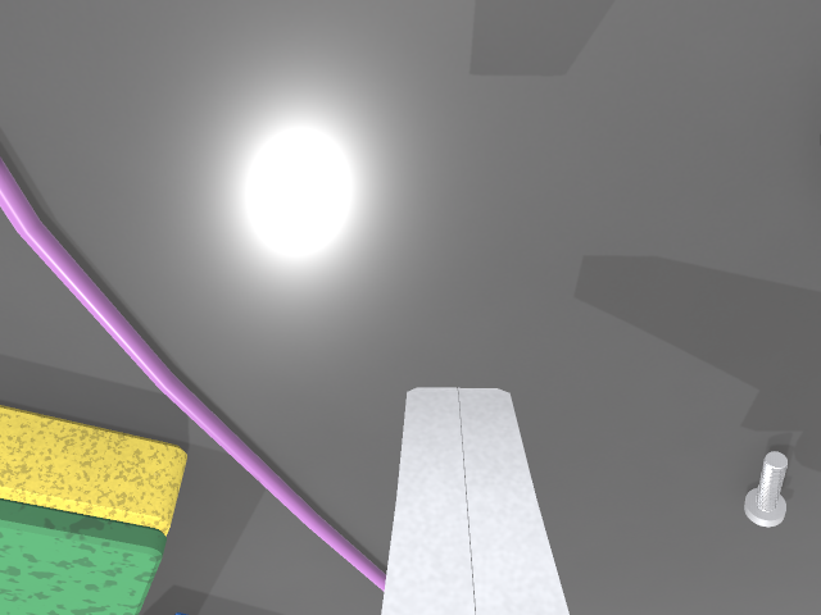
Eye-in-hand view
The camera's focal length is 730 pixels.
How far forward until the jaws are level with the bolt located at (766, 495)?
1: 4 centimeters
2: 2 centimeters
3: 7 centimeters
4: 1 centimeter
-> 1
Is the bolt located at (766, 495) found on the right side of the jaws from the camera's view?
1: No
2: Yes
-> 2
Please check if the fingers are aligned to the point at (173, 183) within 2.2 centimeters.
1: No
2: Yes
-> 1
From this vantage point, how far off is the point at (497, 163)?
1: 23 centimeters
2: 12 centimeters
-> 2
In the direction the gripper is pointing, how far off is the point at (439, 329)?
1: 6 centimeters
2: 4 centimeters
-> 2
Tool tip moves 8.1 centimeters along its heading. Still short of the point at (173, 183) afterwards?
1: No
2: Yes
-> 1
